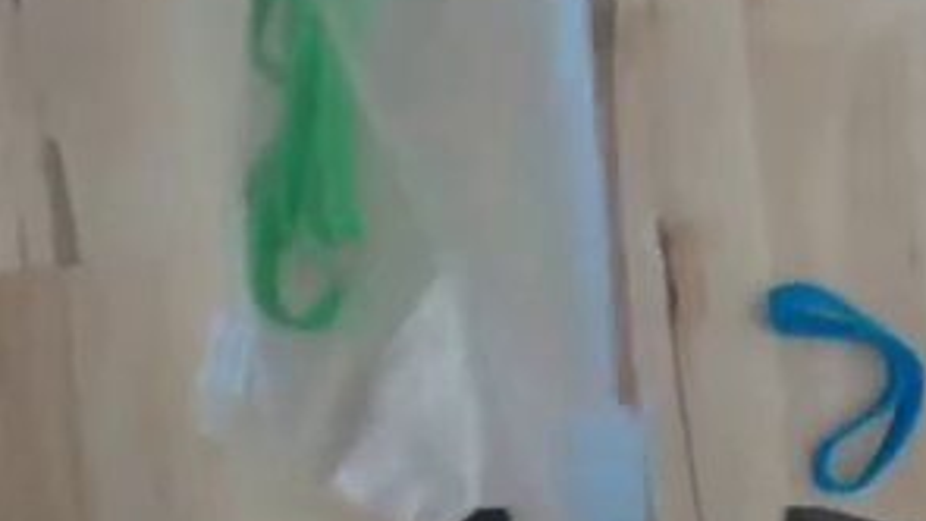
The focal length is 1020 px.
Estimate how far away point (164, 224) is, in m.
0.223
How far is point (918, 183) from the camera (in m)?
0.262
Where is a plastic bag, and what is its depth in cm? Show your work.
Position in the image: (422, 371)
Edge pixels: (246, 236), (607, 236)
Size in the image = 607 - 246 = 361 px
Physical size ≈ 8.3 cm
Distance = focal length · physical size / size in the image = 1020 · 8.3 / 361 = 23.5 cm
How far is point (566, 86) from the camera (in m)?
0.242
